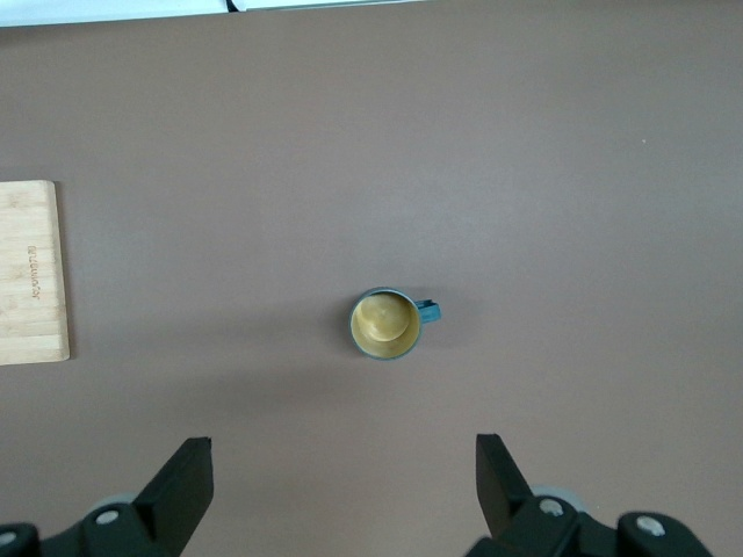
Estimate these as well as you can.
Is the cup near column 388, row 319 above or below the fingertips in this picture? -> above
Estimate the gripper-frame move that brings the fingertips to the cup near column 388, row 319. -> right 3.3 centimetres, down 4.3 centimetres, forward 43.3 centimetres
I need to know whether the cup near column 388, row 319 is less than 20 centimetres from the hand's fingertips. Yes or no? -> no
